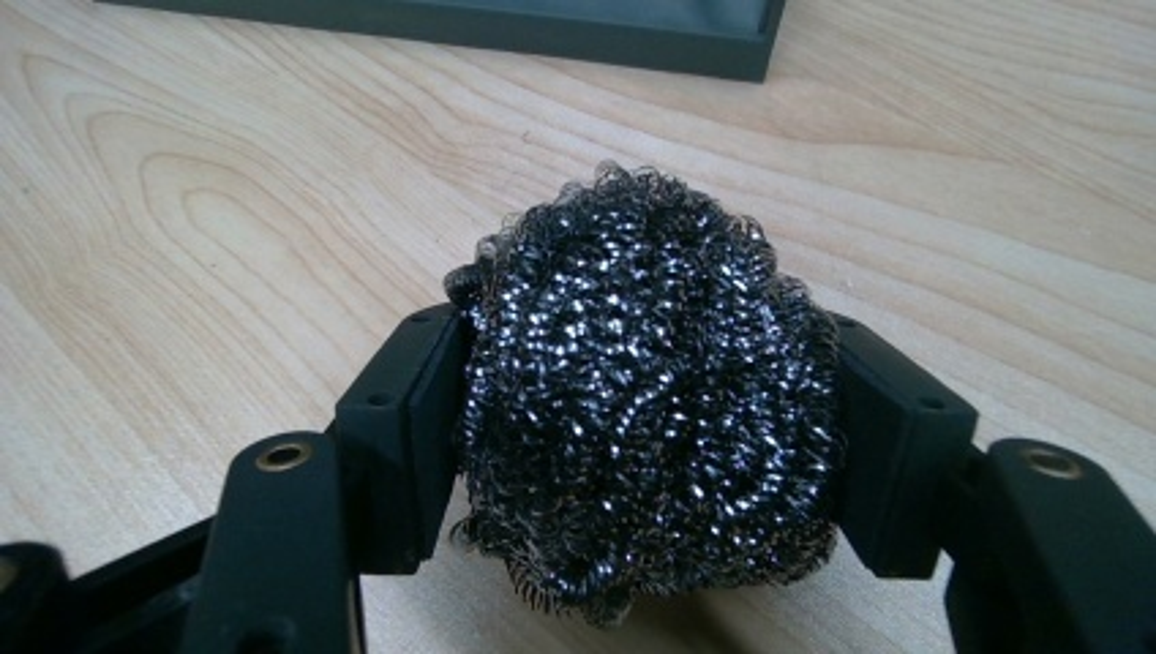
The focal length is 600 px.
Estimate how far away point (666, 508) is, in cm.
7.0
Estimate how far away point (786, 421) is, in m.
0.074
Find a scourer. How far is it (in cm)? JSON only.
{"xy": [652, 440], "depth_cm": 6.8}
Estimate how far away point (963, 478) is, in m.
0.068
